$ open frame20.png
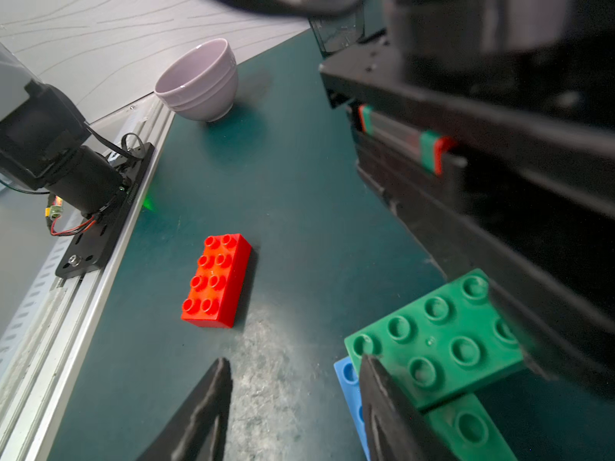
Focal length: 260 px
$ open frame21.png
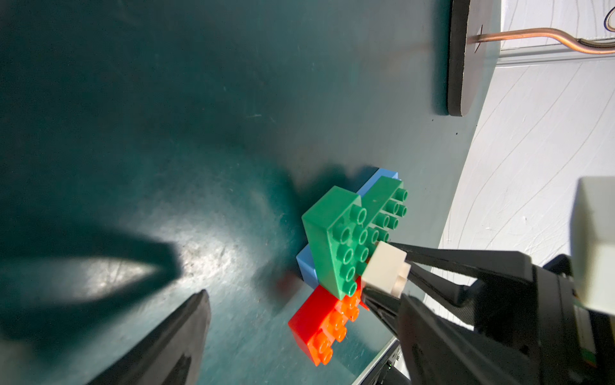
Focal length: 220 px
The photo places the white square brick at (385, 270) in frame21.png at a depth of 14 cm.
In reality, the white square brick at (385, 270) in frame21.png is 3 cm wide.
